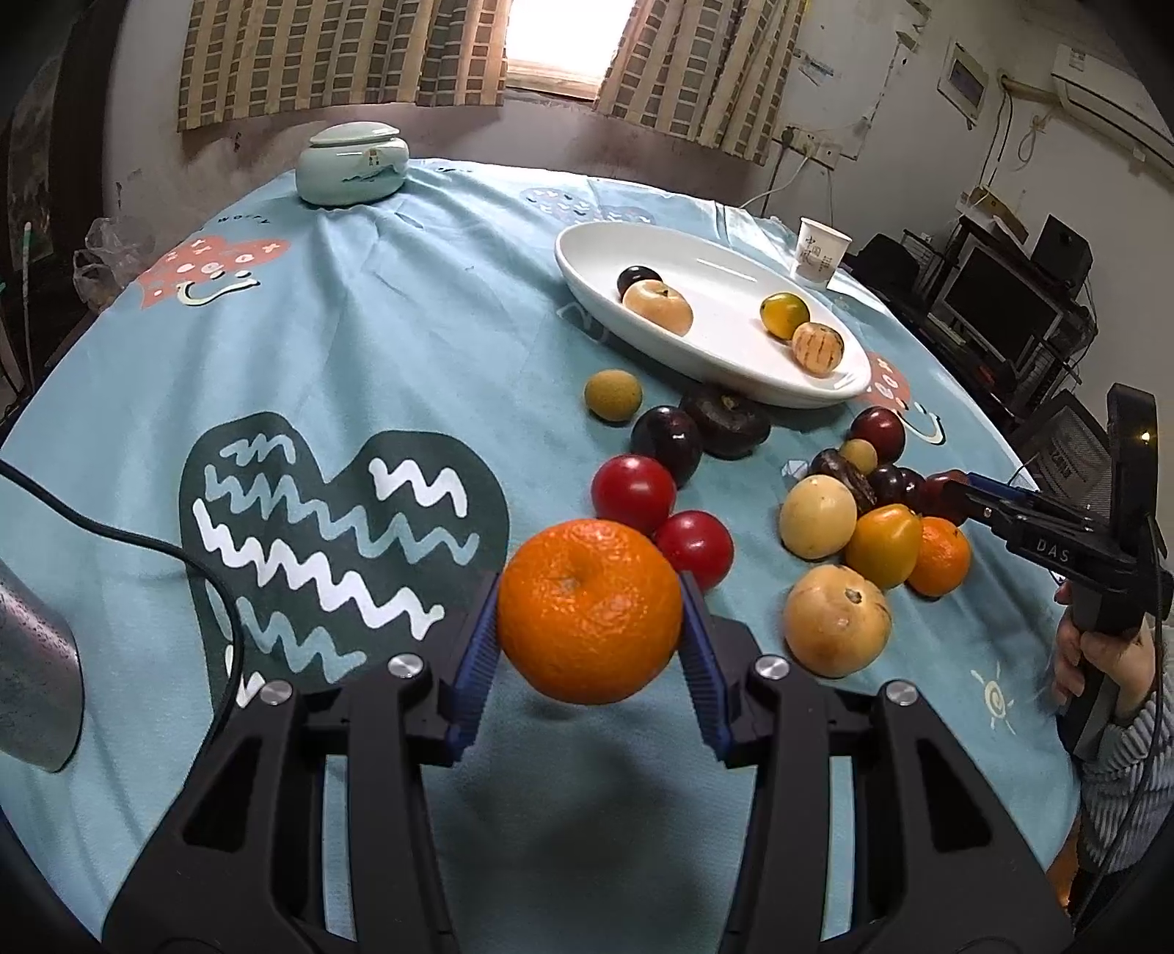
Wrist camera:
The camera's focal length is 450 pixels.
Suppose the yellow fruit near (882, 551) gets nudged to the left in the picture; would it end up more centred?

yes

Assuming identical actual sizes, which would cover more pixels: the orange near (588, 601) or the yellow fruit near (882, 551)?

the orange

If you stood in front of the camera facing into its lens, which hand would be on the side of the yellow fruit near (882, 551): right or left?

left

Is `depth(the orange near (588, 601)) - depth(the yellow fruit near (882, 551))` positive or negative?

negative

